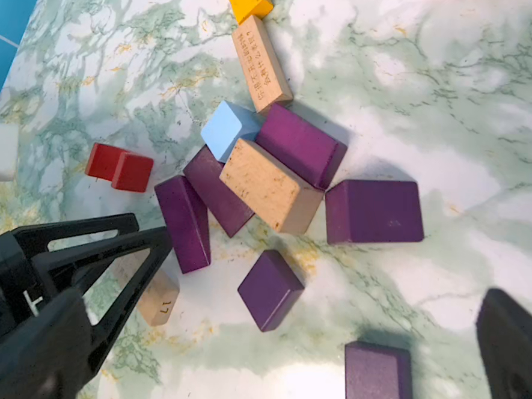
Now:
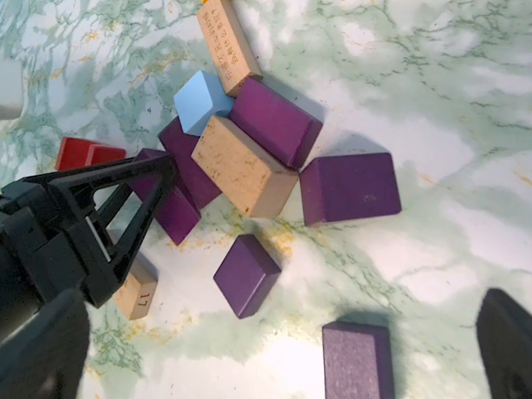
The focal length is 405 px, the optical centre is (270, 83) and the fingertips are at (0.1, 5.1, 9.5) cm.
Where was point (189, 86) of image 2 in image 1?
[219, 108]
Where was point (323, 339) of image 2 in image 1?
[345, 357]
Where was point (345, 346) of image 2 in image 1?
[367, 365]
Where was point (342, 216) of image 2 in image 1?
[367, 238]
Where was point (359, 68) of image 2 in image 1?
[389, 97]
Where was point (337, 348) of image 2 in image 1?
[359, 367]
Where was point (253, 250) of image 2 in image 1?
[278, 265]
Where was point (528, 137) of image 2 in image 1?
out of view
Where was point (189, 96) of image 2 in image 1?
[217, 121]
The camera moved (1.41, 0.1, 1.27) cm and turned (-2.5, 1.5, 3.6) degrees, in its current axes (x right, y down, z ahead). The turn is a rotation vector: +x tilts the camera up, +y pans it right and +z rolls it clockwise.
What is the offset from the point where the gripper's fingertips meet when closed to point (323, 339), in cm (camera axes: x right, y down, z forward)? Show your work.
Match in image 1: (345, 357)
Lens distortion: small
Corrected for the turn = (345, 357) rotated by (2.5, -1.5, -3.6) degrees = (348, 326)
Shift in x = 348 − 323 = 25 px
Pixels from centre = 348 − 270 = 78 px
Depth = (focal length × move right − pixels from centre × move ahead) ÷ shift = (405 × 1.41 − 78 × 1.27) ÷ 25 = (571.05 − 99.06) ÷ 25 = 471.99 ÷ 25 = 18.9 cm
Right of the camera ≈ 2.4 cm
Down from the camera ≈ 11.2 cm
Offset = (right, down, depth) − fingertips = (2.4, 11.2, 18.9) − (0.1, 5.1, 9.5) = (2.3, 6.1, 9.4) cm
Between the fingers? no
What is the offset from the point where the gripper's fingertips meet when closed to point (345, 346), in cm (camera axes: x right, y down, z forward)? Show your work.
Match in image 1: (367, 365)
Lens distortion: small
Corrected for the turn = (367, 365) rotated by (2.5, -1.5, -3.6) degrees = (370, 332)
Shift in x = 370 − 345 = 25 px
Pixels from centre = 370 − 270 = 100 px
Depth = (focal length × move right − pixels from centre × move ahead) ÷ shift = (405 × 1.41 − 100 × 1.27) ÷ 25 = (571.05 − 127) ÷ 25 = 444.05 ÷ 25 = 17.8 cm
Right of the camera ≈ 3.3 cm
Down from the camera ≈ 10.9 cm
Offset = (right, down, depth) − fingertips = (3.3, 10.9, 17.8) − (0.1, 5.1, 9.5) = (3.2, 5.8, 8.3) cm
Between the fingers? no
